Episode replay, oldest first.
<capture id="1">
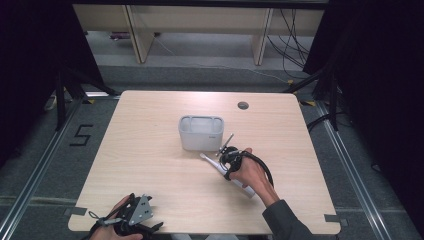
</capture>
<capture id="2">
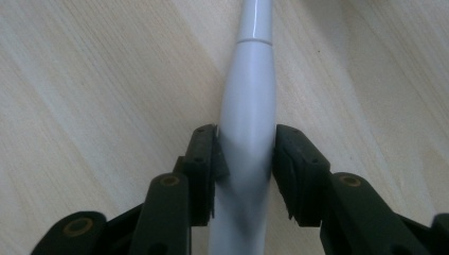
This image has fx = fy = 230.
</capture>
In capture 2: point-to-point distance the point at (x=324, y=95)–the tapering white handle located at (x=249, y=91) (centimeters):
5.2
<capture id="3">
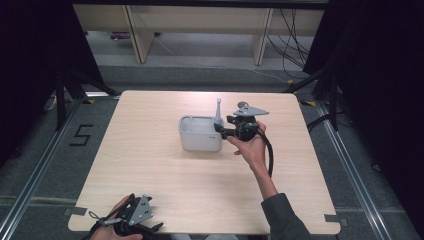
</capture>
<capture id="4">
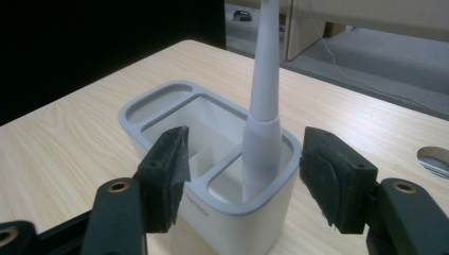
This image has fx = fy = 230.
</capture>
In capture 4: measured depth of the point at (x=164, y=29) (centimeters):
107.9
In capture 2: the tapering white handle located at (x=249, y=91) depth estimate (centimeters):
8.3
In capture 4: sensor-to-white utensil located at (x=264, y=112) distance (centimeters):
11.4
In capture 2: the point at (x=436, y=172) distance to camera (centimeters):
11.8
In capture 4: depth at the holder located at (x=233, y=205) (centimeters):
12.5
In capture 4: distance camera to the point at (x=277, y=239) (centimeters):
21.9
